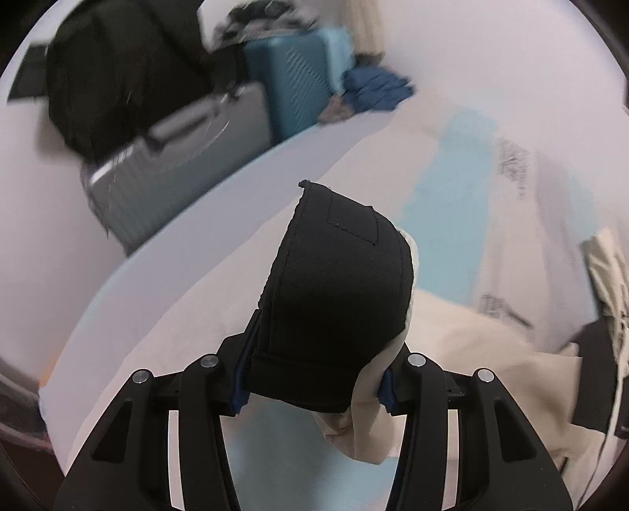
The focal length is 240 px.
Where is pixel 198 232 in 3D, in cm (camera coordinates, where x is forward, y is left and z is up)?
(35.2, 17.8, 4.5)

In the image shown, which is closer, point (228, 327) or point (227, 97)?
point (228, 327)

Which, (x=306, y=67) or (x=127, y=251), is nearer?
(x=127, y=251)

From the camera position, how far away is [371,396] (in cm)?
7.9

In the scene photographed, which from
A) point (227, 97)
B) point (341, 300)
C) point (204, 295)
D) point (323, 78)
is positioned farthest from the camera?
point (323, 78)

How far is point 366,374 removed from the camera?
8.0 cm

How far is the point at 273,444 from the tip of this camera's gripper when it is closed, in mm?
139

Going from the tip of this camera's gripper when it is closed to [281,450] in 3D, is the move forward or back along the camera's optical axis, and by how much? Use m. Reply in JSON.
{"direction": "forward", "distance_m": 0.037}

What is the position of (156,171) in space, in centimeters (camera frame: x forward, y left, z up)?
(31.0, 24.7, 14.3)

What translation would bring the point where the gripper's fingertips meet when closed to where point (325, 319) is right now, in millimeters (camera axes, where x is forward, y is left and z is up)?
(-56, -4, 17)

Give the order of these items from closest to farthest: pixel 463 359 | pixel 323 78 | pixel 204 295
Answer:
1. pixel 463 359
2. pixel 204 295
3. pixel 323 78

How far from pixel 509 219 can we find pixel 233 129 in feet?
1.78

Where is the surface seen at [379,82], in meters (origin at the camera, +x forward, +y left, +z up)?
(0.536, -0.190, 0.506)

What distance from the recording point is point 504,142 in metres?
0.44

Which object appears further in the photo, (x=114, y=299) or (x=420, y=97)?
(x=420, y=97)

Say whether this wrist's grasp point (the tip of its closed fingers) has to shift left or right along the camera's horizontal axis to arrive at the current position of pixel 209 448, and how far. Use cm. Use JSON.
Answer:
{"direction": "left", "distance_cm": 2.4}

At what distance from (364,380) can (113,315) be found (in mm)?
381

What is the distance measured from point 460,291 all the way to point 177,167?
0.46 m

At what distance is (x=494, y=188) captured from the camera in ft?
1.23

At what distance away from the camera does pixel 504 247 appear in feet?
0.98

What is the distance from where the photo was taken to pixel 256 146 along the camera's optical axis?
1.542 feet

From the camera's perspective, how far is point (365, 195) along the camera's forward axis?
0.37 m

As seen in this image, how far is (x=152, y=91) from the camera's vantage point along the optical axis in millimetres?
257

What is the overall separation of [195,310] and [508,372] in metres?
0.38

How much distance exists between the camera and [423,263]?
292 mm

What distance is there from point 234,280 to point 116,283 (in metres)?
0.23

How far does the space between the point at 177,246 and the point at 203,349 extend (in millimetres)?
187
